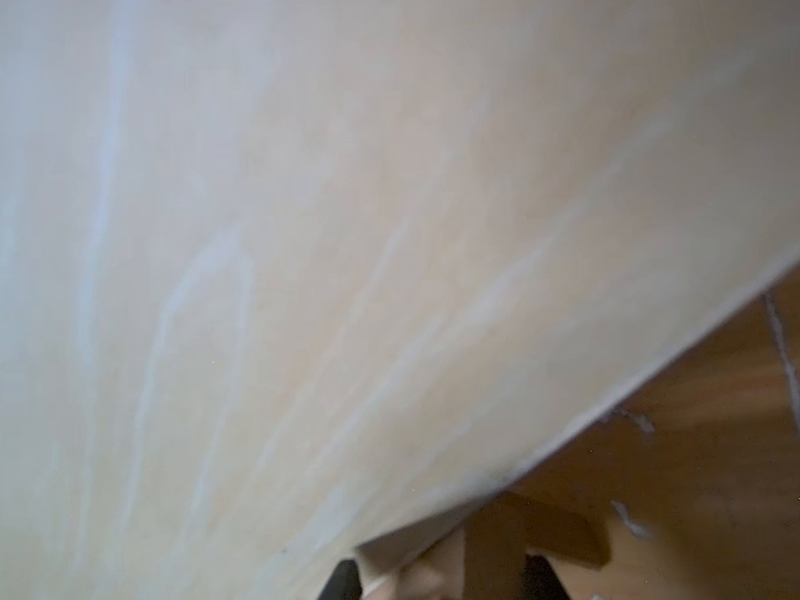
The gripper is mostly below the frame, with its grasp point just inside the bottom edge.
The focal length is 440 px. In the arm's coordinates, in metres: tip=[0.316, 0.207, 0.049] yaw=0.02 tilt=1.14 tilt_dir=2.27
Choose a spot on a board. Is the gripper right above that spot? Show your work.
Board: at (253, 233)
Spot straight below the gripper: (447, 588)
Offset right in the picture ≈ 0.036 m (measured in the arm's xy plane; from this camera angle, the point appears left of the landing spot)
Offset up in the picture ≈ 0.043 m
Picture right, in the arm's axes = (cos(yaw), sin(yaw)) = (cos(0.02), sin(0.02)) = (1.000, 0.020)
Picture up, in the arm's axes = (-sin(yaw), cos(yaw)) = (-0.020, 1.000)
Move = offset right × picture right + offset up × picture up = 0.036 × (1.000, 0.020) + 0.043 × (-0.020, 1.000) = (0.035, 0.044) m
Target = tip + move = (0.316, 0.207) + (0.035, 0.044) = (0.351, 0.251) m
Distance to move = √(0.035² + 0.044²) = 0.056 m
Lined up (within 0.02 m)? 0.056 ≥ 0.02, so no
